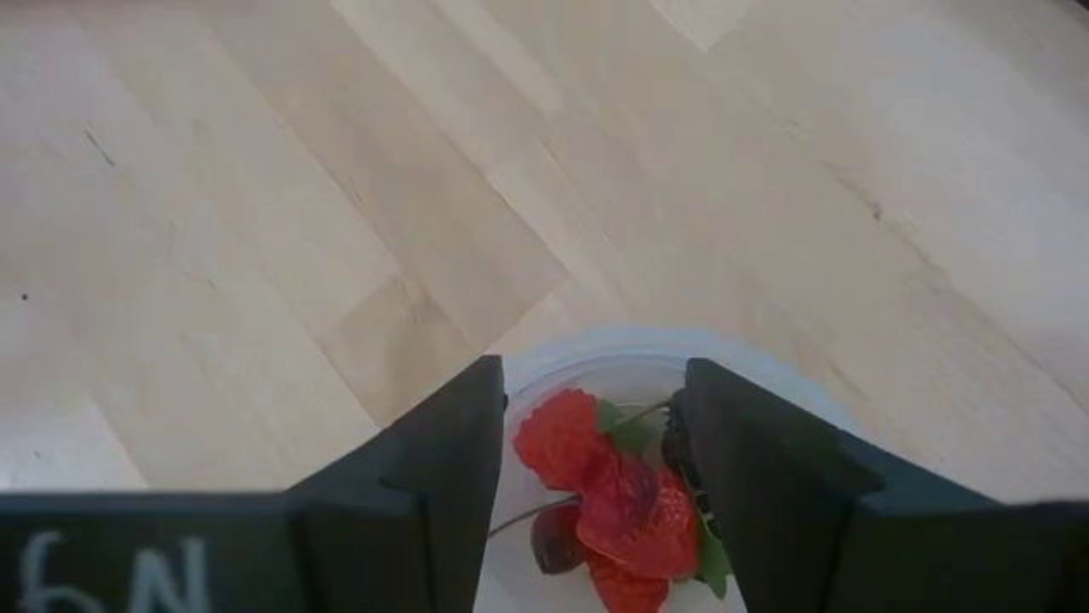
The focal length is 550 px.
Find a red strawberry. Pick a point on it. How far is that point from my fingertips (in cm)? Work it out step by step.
Where the fingertips would meet: at (597, 398), depth ≈ 10.9 cm
Red strawberry: at (562, 443), depth ≈ 16.1 cm
Ahead = object depth - fingertip depth = 16.1 - 10.9 = 5.2 cm
Right of the fingertips ≈ -0.5 cm
Down from the fingertips ≈ 2.2 cm
Total distance = sqrt(ahead^2 + right^2 + down^2) = sqrt(5.2^2 + (-0.5)^2 + 2.2^2) = 5.7 cm
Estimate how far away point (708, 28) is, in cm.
20.9
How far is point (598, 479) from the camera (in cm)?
16.2
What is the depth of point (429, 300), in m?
0.21
